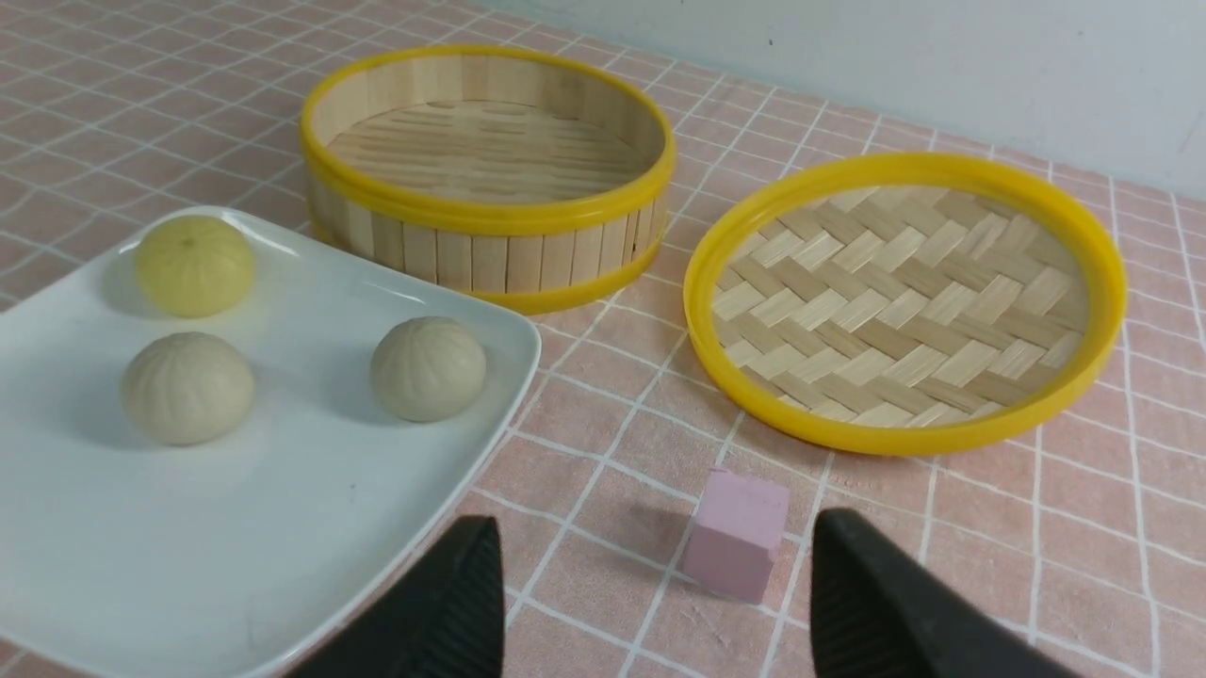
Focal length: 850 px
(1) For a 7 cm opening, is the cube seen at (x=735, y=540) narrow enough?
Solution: yes
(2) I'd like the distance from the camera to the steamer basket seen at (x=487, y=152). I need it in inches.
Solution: 22.4 in.
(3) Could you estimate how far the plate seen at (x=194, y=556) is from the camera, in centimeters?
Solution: Close to 33.1 cm.
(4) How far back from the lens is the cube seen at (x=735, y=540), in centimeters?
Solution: Estimated at 32.8 cm.
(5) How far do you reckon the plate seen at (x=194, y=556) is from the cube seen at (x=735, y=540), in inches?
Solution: 8.2 in
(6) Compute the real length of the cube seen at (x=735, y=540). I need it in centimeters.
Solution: It measures roughly 4.8 cm.
